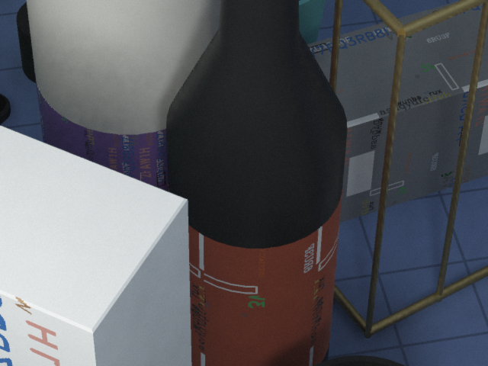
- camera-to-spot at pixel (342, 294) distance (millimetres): 849
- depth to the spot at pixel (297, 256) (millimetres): 694
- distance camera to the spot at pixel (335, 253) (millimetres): 727
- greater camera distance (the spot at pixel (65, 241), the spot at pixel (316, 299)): spot at pixel (316, 299)
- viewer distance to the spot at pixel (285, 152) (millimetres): 651
